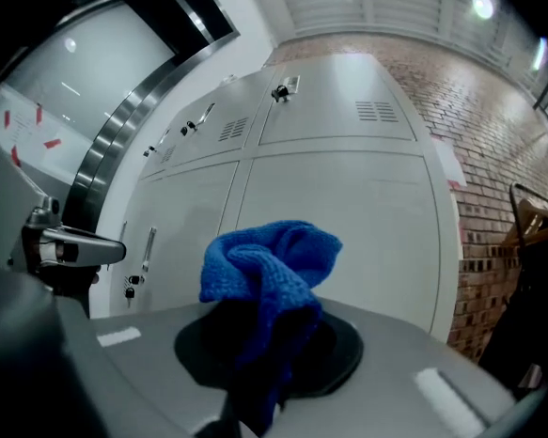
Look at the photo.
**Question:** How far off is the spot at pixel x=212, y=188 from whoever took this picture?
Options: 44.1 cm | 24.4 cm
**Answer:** 24.4 cm

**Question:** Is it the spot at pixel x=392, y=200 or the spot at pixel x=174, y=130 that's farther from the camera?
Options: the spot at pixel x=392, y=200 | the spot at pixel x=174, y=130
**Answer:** the spot at pixel x=174, y=130

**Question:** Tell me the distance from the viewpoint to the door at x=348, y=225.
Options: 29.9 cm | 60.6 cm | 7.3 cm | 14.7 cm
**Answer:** 14.7 cm

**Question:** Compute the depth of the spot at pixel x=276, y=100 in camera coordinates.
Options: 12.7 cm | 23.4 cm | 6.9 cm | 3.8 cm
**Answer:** 23.4 cm

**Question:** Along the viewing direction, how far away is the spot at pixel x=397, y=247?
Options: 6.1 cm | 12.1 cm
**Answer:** 12.1 cm

